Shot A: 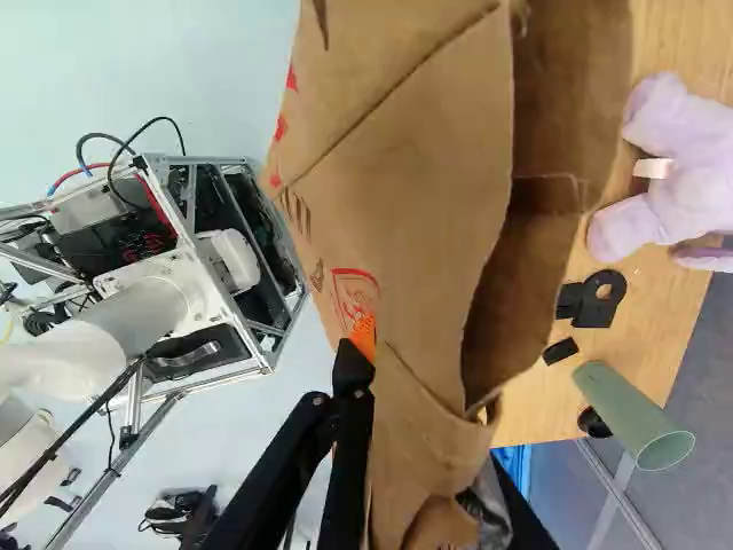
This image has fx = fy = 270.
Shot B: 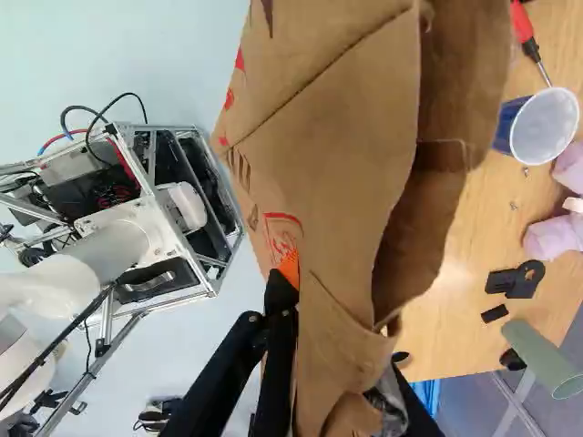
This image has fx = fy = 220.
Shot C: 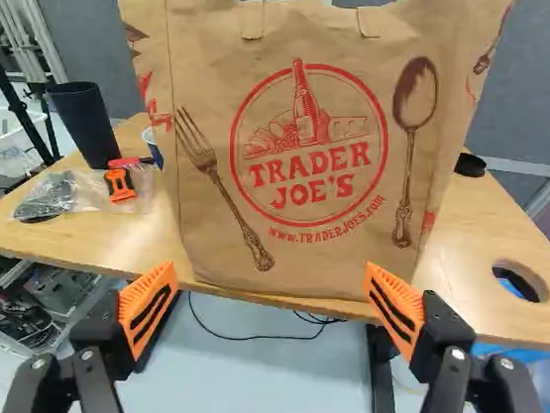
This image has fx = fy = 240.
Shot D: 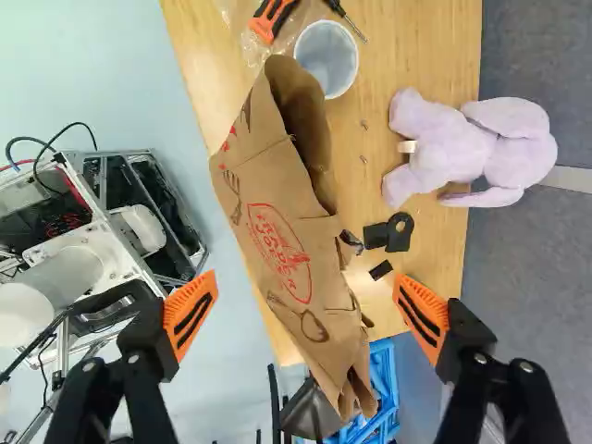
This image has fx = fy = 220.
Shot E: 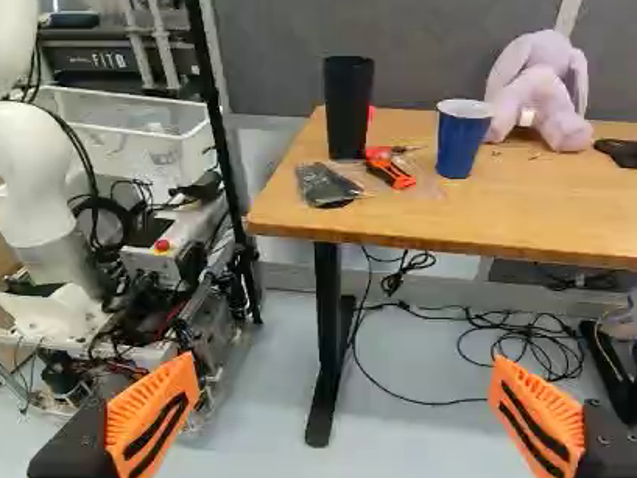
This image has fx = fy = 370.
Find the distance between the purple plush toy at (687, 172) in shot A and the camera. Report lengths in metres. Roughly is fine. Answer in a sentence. The depth of the purple plush toy at (687, 172) in shot A is 0.3 m.
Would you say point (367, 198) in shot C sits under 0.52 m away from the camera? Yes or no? yes
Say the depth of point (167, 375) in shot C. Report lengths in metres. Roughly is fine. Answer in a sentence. Point (167, 375) in shot C has a depth from the camera of 0.8 m.
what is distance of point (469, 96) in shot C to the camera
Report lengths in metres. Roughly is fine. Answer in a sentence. The z-distance from the camera to point (469, 96) in shot C is 0.2 m.
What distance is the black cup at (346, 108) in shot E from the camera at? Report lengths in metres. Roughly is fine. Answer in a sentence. The distance between the lens and the black cup at (346, 108) in shot E is 0.7 m.
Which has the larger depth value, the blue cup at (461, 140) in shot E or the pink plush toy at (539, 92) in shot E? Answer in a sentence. Of the blue cup at (461, 140) in shot E and the pink plush toy at (539, 92) in shot E, the one farther from the camera is the pink plush toy.
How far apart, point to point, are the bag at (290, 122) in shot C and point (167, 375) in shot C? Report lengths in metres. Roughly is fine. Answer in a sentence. distance from the bag at (290, 122) in shot C to point (167, 375) in shot C is roughly 0.9 m
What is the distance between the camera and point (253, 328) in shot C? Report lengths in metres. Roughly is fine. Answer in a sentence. From the look of it, point (253, 328) in shot C is 0.9 m from the camera.
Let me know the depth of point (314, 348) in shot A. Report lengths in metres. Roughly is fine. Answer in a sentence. Point (314, 348) in shot A is at a depth of 1.3 m.
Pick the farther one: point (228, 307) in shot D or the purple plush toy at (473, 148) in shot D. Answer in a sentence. Of point (228, 307) in shot D and the purple plush toy at (473, 148) in shot D, the more distant from the viewpoint is point (228, 307) in shot D.
